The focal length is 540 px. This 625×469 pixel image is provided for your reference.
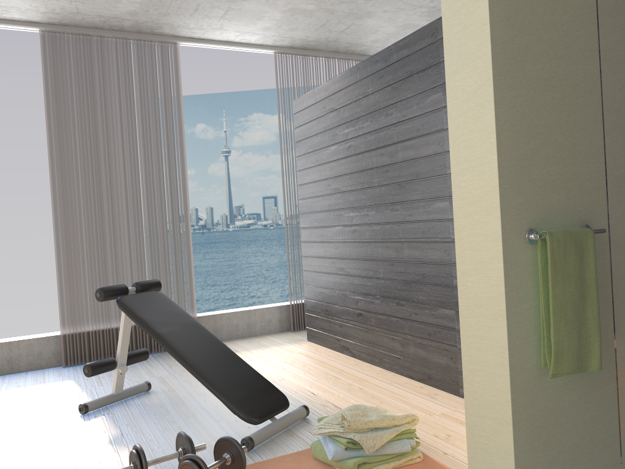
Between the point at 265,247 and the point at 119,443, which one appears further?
the point at 265,247

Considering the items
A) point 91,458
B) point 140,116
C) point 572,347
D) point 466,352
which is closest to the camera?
point 572,347

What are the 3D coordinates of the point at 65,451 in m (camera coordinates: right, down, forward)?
(-1.20, 1.06, 2.64)

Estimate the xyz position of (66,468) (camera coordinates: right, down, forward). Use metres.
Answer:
(-1.11, 1.06, 2.45)

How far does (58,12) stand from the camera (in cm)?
412

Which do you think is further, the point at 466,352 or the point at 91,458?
the point at 91,458

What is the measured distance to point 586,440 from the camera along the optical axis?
1705mm

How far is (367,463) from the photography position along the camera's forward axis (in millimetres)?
2168

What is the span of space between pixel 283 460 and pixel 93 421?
4.24ft

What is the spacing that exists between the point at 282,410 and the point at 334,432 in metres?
0.55

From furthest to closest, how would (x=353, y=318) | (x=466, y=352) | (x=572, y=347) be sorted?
(x=353, y=318), (x=466, y=352), (x=572, y=347)

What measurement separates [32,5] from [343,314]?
3264 millimetres

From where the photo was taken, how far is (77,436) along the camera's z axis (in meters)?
2.83

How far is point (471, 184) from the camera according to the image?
1652 millimetres

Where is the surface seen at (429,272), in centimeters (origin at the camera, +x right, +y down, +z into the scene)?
(70, 23, 325)

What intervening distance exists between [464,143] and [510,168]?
6.6 inches

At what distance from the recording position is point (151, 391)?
140 inches

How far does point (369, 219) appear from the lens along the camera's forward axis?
12.5ft

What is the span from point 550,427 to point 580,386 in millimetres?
173

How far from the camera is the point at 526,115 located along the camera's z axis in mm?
1607

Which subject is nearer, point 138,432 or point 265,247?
point 138,432

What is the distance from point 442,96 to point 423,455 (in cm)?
189

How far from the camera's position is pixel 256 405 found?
8.84ft
